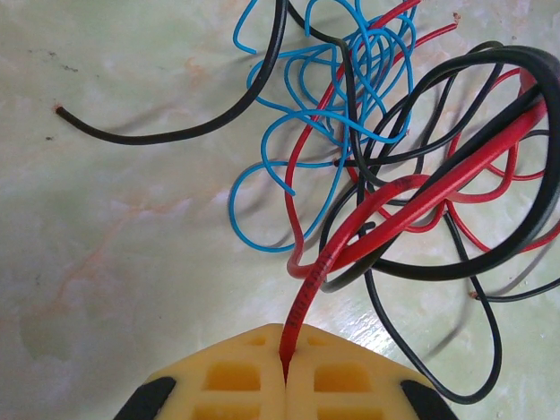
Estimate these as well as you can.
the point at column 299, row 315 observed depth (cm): 7
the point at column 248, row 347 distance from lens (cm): 8
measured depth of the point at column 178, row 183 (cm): 15
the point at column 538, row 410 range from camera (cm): 19
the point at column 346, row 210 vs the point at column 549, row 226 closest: point at column 346, row 210
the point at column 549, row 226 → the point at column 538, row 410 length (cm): 11
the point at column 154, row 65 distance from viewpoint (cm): 15
